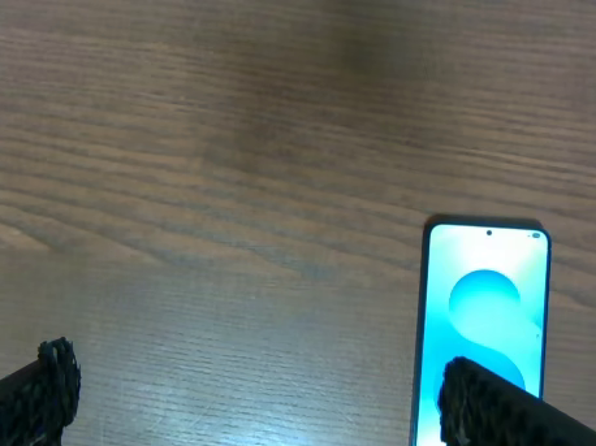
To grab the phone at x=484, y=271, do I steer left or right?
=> right
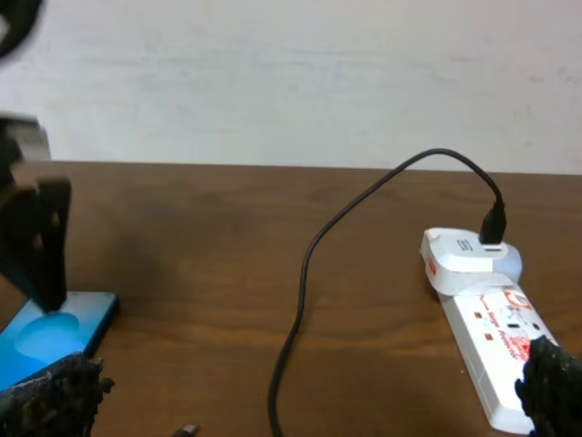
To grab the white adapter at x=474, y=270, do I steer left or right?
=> right
